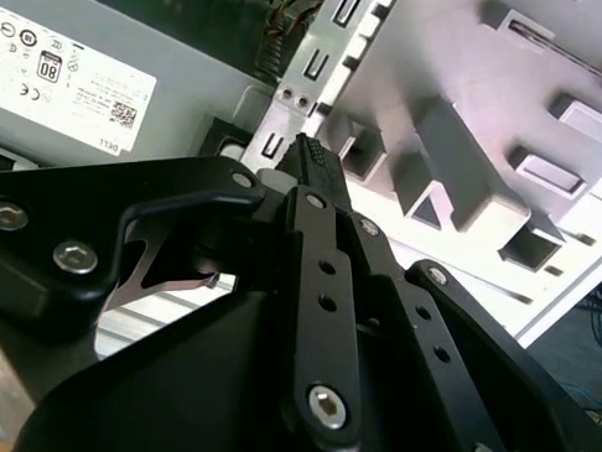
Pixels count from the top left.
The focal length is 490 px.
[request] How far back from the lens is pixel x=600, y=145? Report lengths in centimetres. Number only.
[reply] 37.9
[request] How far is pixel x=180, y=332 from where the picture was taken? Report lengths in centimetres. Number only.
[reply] 7.7
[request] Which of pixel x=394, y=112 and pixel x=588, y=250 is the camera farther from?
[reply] pixel x=588, y=250
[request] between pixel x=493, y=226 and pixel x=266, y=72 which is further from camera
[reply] pixel x=493, y=226
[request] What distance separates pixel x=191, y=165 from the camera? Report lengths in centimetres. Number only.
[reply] 11.1
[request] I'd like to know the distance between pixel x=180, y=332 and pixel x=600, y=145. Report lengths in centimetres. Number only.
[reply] 39.8
